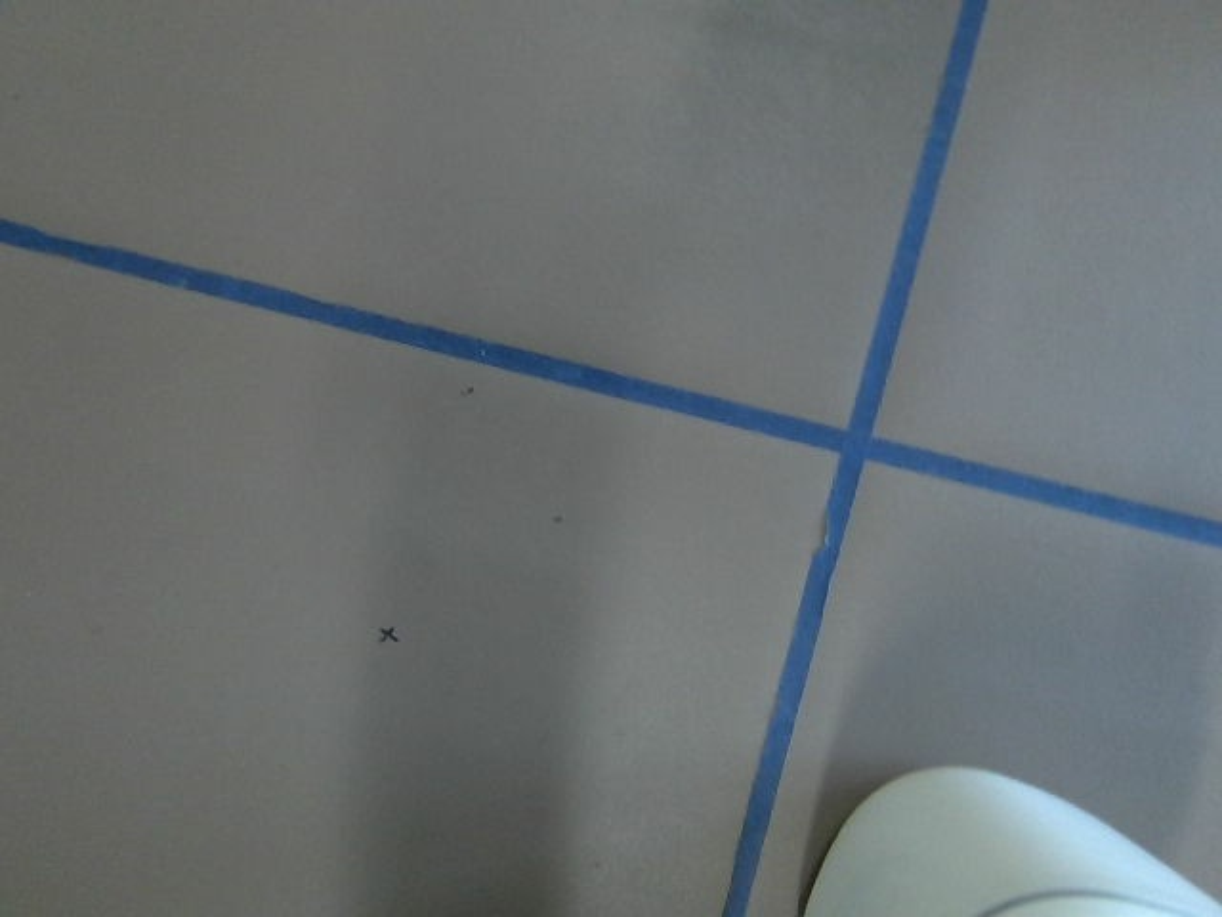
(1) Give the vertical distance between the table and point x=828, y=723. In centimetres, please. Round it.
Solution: It's 0 cm up.
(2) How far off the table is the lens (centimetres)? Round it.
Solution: It's 36 cm up.
